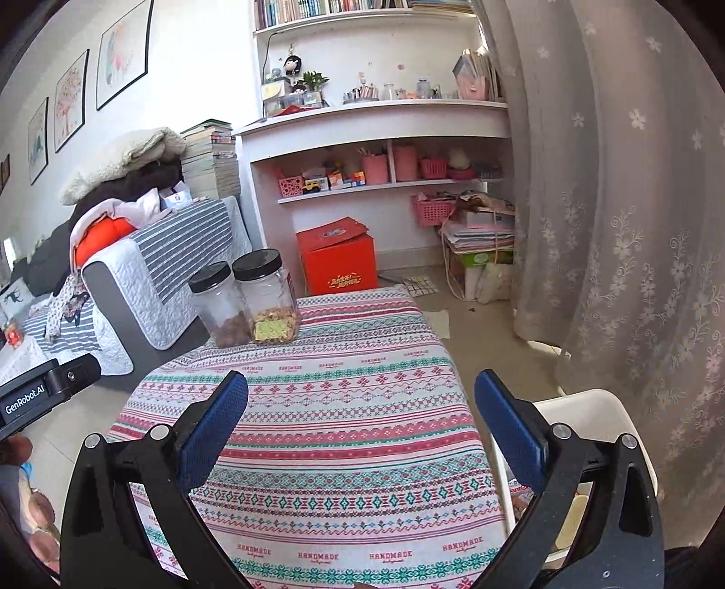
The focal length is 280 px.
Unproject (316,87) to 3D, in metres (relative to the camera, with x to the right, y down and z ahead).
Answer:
(-0.203, -0.898, 0.948)

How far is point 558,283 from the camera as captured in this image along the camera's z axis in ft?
2.032

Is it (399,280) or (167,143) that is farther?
(399,280)

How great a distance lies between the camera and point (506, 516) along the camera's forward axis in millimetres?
190

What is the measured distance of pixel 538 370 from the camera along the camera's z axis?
66.7 cm

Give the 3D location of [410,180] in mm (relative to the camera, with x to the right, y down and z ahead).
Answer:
(195, -472, 1066)

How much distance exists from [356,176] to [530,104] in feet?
2.415

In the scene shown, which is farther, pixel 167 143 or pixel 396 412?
pixel 167 143

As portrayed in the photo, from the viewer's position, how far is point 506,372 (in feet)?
2.296

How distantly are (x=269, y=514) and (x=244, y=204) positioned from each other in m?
1.250

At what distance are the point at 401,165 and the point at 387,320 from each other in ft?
2.493

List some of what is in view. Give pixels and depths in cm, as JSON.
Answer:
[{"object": "white bin", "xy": [589, 407], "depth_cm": 29.2}, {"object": "patterned counter", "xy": [344, 407], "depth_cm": 36.9}]

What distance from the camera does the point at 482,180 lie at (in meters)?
1.023

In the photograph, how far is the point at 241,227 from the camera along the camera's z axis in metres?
1.103

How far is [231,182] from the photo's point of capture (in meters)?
1.052

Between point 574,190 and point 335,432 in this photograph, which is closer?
point 335,432

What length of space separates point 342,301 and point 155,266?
0.528m

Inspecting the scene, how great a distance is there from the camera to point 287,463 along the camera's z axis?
0.290 metres
